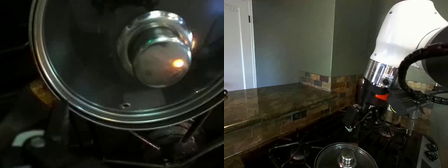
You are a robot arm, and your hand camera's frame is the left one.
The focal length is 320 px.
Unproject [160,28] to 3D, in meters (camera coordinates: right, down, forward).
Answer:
(0.036, -0.041, 0.237)

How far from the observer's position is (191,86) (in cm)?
31.8

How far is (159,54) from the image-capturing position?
0.234m

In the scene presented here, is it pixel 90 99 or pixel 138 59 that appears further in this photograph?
pixel 90 99

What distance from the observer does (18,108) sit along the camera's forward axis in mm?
296

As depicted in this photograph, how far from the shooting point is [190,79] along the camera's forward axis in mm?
313

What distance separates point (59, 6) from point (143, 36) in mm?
72

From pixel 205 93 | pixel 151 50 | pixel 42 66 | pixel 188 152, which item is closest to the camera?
pixel 151 50

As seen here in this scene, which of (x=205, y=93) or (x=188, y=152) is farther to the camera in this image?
(x=188, y=152)

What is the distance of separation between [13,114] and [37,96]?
1.14 inches

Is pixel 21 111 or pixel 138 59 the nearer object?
pixel 138 59

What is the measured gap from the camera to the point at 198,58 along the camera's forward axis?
29.8cm

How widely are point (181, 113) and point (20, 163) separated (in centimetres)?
23.7

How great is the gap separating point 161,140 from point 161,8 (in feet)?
0.743

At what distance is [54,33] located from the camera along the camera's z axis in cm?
26.4

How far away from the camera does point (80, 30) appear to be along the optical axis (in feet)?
0.871

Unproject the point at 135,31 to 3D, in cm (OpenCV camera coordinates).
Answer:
(1.8, -4.1, 24.6)

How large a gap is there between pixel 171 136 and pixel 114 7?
0.236m

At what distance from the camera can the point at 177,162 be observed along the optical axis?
1.509 feet

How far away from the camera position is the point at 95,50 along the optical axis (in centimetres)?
27.9

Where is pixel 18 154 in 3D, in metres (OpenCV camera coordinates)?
(-0.034, 0.026, 0.113)

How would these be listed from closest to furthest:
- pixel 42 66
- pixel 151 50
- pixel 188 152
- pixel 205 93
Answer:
1. pixel 151 50
2. pixel 42 66
3. pixel 205 93
4. pixel 188 152

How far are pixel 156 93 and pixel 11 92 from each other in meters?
0.155
